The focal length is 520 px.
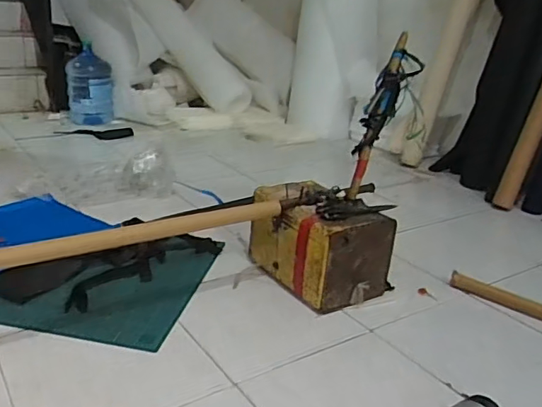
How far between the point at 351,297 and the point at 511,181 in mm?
957

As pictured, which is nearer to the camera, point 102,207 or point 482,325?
point 482,325

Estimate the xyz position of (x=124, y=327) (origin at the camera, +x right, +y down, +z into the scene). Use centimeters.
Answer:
(-33.7, 28.5, 119.6)

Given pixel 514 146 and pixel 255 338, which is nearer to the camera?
pixel 255 338

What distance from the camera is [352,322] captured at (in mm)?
1297

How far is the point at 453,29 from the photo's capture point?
224.0 cm

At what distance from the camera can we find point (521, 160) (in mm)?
1862

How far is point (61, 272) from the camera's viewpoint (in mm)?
1413

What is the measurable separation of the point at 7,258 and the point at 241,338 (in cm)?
72.2

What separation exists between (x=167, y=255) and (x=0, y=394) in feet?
2.020

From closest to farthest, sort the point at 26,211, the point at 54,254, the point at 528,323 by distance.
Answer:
1. the point at 528,323
2. the point at 54,254
3. the point at 26,211

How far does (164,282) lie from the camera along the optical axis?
1.392 metres

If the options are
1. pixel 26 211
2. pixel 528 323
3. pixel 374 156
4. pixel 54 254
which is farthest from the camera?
pixel 374 156

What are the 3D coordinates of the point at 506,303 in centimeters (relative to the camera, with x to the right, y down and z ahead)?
(60.4, 25.7, 138.2)

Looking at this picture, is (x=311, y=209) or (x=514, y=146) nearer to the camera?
(x=311, y=209)

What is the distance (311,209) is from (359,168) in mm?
164

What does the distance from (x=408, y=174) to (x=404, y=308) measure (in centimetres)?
108.6

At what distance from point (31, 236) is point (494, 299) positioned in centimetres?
135.7

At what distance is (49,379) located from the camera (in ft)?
3.317

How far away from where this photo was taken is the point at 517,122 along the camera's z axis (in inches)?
74.42

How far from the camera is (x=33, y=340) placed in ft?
3.688

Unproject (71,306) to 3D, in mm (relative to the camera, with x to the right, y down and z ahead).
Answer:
(-481, 248, 1243)

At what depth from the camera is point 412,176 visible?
7.719 ft
